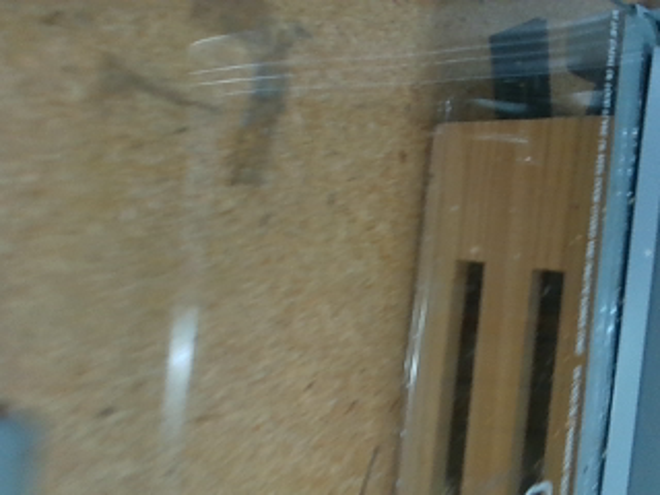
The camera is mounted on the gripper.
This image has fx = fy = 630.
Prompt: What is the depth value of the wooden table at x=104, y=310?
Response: It's 0.128 m away.

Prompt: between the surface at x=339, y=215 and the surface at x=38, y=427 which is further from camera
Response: Looks like the surface at x=339, y=215.

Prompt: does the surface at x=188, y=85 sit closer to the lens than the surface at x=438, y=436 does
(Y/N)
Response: Y

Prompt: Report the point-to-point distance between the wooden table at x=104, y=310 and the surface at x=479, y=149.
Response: About 0.122 m.

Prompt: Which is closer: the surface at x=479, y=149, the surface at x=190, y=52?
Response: The surface at x=190, y=52 is closer.

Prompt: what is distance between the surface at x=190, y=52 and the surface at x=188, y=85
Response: My estimate is 0.007 m.

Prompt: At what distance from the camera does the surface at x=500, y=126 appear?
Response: Estimated at 0.192 m.

